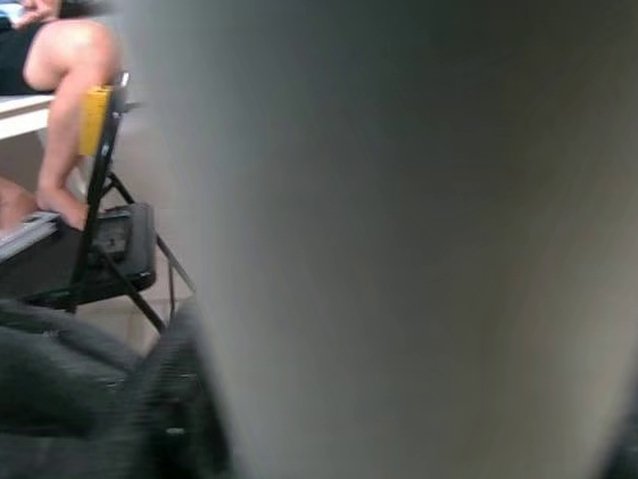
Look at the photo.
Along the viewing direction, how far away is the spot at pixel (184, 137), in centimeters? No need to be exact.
roughly 5 cm

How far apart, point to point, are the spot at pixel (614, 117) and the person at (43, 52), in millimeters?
roughly 1071 mm

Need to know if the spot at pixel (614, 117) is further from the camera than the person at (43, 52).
no

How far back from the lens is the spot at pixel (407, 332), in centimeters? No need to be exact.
roughly 6 cm

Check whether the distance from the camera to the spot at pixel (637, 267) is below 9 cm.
yes

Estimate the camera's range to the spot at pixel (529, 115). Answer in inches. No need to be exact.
roughly 2 in

